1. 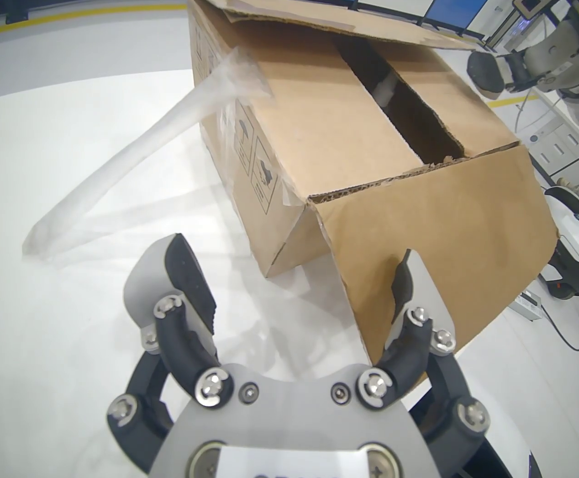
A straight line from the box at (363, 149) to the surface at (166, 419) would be 173 millimetres long.
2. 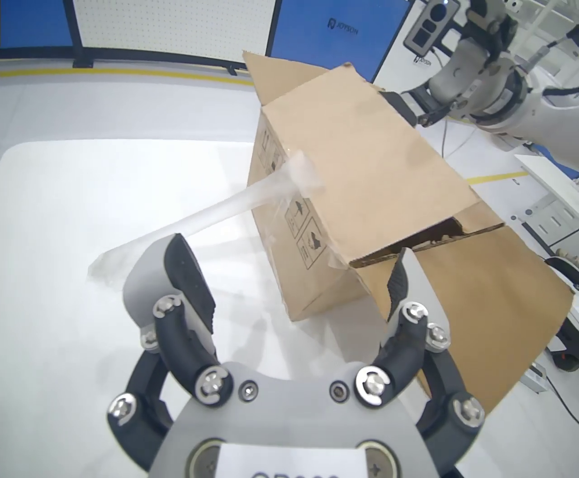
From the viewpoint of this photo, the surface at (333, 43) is 2097 millimetres away.
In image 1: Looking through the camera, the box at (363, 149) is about 150 millimetres away.
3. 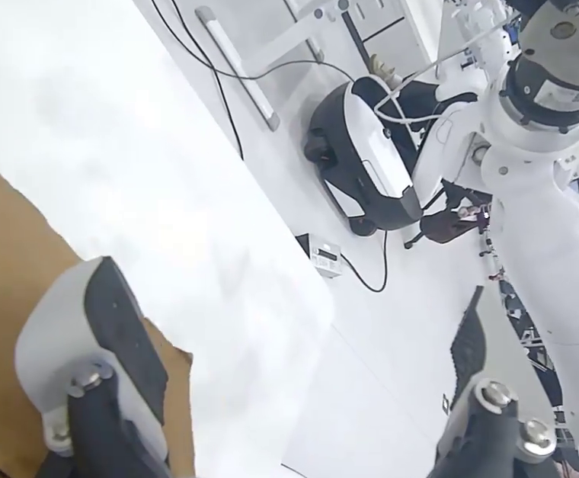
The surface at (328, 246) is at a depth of 1580 millimetres.
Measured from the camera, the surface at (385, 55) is 2536 millimetres away.
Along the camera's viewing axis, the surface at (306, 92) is 1860 millimetres out.
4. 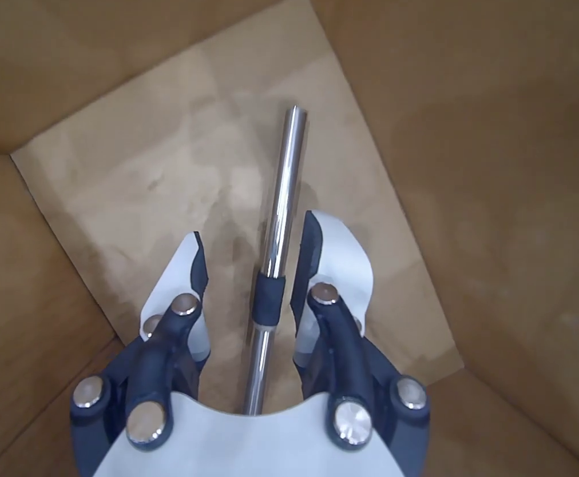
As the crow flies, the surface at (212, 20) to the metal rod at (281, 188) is 110 millimetres.
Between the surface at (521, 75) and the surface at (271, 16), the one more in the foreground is the surface at (521, 75).
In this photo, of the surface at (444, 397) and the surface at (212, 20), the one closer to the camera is the surface at (212, 20).
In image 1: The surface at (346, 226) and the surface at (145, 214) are 240 millimetres apart.
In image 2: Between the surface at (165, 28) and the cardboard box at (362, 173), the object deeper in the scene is the surface at (165, 28).
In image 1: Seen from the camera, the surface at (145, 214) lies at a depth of 253 millimetres.
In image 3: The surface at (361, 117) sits 1587 millimetres from the camera.
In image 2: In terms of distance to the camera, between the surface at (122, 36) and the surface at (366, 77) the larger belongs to the surface at (366, 77).
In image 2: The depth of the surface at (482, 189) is 2363 millimetres.
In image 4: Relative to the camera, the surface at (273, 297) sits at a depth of 179 millimetres.
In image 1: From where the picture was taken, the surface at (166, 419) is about 68 millimetres away.
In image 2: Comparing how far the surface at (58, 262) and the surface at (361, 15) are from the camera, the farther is the surface at (361, 15).
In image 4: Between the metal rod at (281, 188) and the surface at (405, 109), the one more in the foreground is the surface at (405, 109).
